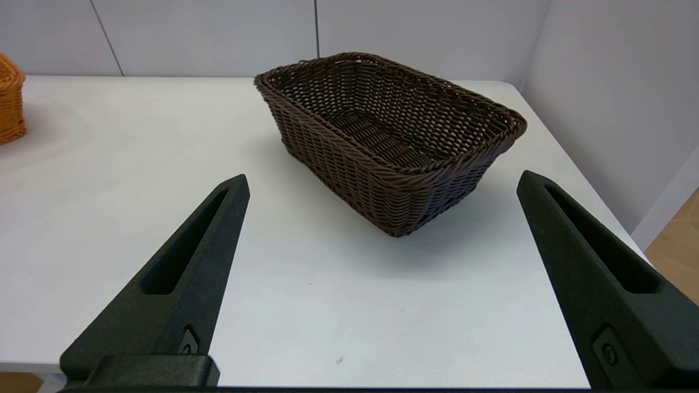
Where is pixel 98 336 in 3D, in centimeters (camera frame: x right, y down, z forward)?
(-4.5, 2.6, 6.9)

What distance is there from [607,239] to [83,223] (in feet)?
1.633

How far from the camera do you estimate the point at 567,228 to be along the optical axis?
0.097 meters

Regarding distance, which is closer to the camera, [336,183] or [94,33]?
[336,183]

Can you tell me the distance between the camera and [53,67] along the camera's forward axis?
79.0cm

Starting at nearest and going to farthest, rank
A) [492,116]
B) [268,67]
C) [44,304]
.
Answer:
[44,304]
[492,116]
[268,67]

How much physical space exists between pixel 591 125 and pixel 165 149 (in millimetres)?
708

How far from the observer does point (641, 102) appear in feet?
1.538

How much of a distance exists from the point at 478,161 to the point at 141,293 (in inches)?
14.01

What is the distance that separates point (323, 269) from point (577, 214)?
0.299 meters

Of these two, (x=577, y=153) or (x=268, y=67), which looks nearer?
(x=577, y=153)

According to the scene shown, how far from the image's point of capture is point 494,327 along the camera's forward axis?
0.333m

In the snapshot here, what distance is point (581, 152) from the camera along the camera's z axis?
589 millimetres

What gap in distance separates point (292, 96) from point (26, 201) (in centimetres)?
40.5

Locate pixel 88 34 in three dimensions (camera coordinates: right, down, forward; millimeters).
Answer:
(-506, -385, 739)

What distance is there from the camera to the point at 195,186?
0.487 m

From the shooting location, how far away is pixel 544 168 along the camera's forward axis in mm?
546

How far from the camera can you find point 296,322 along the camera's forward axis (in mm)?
333

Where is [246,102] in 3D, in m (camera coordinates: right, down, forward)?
(-0.142, -0.213, 0.702)

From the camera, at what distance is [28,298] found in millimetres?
339

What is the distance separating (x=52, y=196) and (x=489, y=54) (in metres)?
0.845

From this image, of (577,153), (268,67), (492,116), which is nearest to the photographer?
(492,116)
